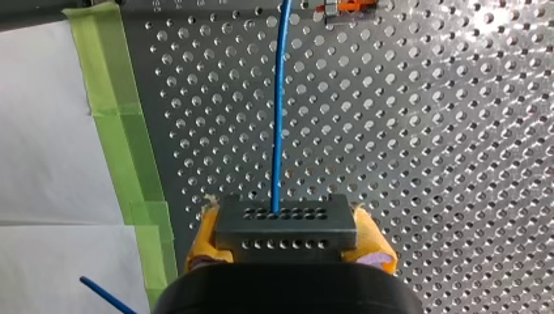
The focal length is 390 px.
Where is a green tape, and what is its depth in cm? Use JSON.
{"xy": [118, 131], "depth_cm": 39.1}
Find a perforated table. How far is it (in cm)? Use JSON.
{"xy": [457, 162], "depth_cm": 37.1}
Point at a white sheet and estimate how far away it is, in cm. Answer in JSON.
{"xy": [45, 170], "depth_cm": 41.4}
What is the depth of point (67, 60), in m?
0.372
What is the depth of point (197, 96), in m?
0.372
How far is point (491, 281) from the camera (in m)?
0.410
